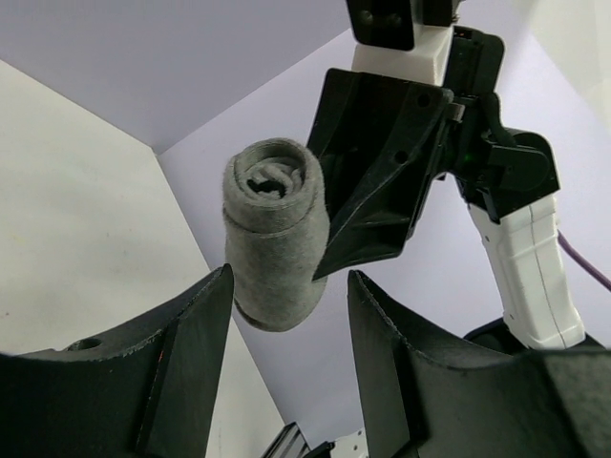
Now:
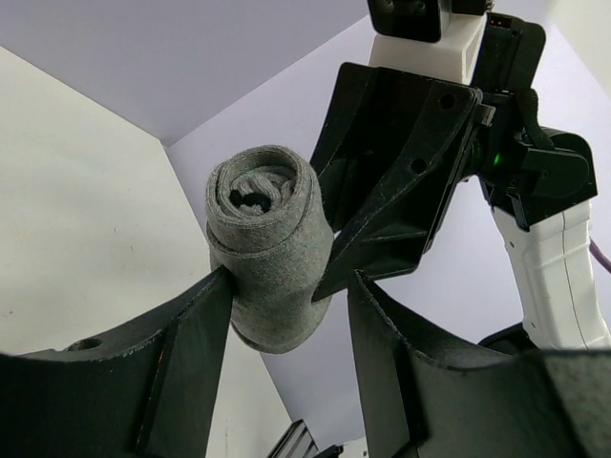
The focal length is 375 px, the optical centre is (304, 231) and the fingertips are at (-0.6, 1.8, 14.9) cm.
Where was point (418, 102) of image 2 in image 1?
[397, 102]
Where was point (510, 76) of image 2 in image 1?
[475, 81]
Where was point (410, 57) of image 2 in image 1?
[388, 63]
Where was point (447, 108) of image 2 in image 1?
[423, 106]
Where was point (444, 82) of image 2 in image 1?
[419, 84]
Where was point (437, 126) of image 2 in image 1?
[416, 121]
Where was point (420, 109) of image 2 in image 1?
[400, 108]
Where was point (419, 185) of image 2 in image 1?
[402, 174]
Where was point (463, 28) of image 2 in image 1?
[433, 37]
